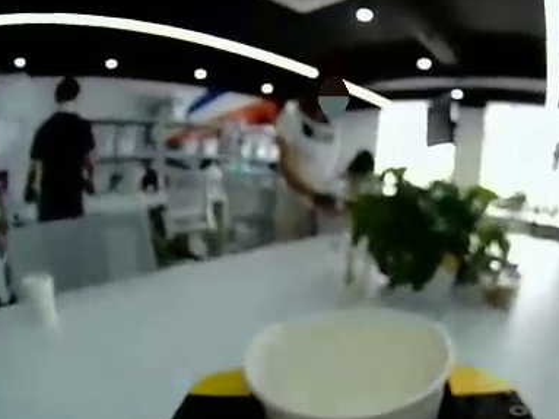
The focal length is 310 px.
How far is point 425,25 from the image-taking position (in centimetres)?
280.8

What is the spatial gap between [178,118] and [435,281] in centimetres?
497.9

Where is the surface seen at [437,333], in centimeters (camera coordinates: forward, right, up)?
(9.0, 5.3, -4.2)

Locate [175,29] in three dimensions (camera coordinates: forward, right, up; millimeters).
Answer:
(2850, -1216, 1931)

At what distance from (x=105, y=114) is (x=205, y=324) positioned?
15.155 ft

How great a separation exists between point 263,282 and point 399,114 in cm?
552.0

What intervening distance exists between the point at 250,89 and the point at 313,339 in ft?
19.638

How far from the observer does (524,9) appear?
180.7 cm

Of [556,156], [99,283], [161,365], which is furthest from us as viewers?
[556,156]

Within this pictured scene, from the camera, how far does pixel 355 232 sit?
0.658 metres

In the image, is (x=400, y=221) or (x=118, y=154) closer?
(x=400, y=221)

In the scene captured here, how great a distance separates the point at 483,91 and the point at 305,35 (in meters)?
3.149

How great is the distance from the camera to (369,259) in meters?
0.669

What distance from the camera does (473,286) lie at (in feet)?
1.974

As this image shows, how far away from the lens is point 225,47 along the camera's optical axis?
3367mm

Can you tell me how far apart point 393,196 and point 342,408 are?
0.527m

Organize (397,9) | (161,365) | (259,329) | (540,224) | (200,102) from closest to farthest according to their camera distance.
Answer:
(161,365)
(259,329)
(540,224)
(397,9)
(200,102)

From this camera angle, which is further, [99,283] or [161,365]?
[99,283]

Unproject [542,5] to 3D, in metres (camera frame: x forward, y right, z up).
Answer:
(1.613, 2.231, 2.026)

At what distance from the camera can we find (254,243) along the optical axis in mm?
1935

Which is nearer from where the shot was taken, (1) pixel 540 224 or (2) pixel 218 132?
(1) pixel 540 224

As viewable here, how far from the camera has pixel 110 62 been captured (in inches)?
150.97

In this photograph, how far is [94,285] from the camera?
0.725 meters
